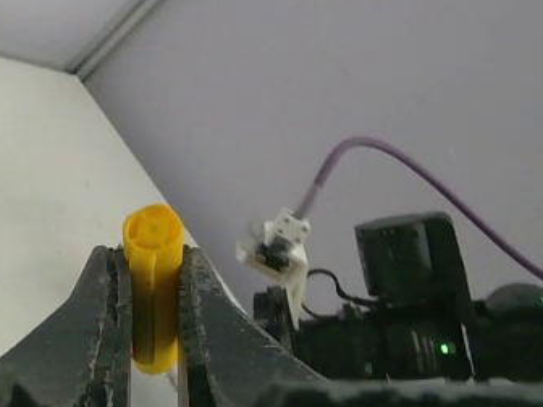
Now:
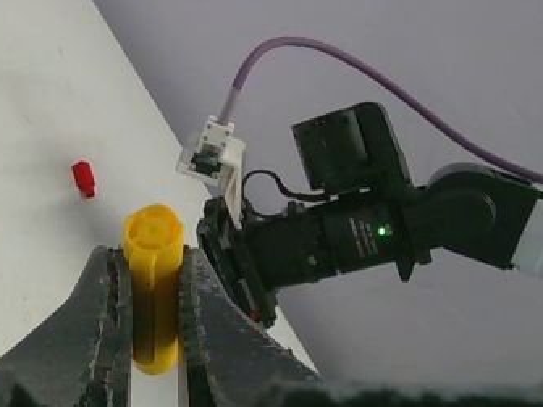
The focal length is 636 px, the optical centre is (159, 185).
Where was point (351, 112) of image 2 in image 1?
moved
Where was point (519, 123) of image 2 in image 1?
[535, 216]
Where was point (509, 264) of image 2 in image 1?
moved
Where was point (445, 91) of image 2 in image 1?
[457, 189]
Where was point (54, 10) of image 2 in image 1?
[80, 145]
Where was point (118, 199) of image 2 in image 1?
hidden
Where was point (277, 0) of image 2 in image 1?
[287, 117]
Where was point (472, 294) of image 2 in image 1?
hidden
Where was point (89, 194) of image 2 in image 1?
hidden
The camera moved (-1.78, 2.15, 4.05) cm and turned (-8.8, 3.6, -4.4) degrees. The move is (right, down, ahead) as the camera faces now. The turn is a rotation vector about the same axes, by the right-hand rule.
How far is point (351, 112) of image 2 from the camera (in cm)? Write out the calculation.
Same point in image 1: it moved, so can't triangulate
Depth ~ 45.3 cm
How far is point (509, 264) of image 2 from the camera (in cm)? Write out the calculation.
Same point in image 1: it moved, so can't triangulate
Depth ~ 42.4 cm
